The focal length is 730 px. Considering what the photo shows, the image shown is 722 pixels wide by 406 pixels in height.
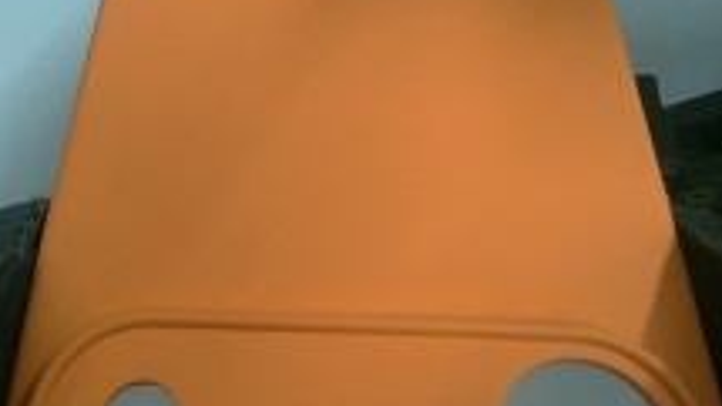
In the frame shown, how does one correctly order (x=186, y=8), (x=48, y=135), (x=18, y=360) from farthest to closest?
(x=48, y=135), (x=186, y=8), (x=18, y=360)

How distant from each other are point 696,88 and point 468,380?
189mm

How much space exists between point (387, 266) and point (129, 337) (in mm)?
28

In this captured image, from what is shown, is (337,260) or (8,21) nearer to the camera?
(337,260)

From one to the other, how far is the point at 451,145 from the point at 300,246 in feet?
0.074

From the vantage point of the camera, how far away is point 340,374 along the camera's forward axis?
7.1 cm

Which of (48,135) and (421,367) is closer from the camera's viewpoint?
(421,367)

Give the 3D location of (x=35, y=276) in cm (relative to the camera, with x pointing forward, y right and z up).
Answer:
(7.5, -3.5, -0.8)

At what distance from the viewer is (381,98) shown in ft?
0.290

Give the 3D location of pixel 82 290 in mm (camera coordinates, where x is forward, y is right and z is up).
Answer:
(73, -29, -9)

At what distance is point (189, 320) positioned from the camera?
0.072 meters

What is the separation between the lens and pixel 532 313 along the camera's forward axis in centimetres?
7.8

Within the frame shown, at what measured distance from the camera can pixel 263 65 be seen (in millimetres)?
88

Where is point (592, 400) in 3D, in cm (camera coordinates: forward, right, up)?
(17.9, 5.4, -4.7)

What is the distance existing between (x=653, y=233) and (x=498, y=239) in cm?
1.8

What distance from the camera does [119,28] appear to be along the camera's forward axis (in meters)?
0.090

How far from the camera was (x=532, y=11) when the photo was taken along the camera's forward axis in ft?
0.323

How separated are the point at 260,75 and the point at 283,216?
19 millimetres

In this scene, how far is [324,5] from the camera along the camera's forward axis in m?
0.094

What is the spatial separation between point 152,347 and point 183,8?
45 mm

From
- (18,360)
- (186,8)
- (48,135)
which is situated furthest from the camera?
(48,135)

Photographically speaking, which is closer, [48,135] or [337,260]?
[337,260]

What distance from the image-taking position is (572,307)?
0.079 meters
